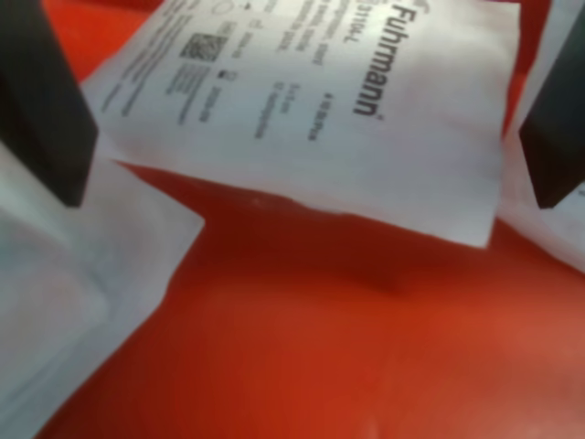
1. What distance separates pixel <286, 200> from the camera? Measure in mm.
130
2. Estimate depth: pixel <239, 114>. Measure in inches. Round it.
4
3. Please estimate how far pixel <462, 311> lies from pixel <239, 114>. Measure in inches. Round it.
2
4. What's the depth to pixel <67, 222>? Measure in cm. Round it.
12
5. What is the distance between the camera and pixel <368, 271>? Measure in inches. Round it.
5
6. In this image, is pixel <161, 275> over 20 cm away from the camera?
no
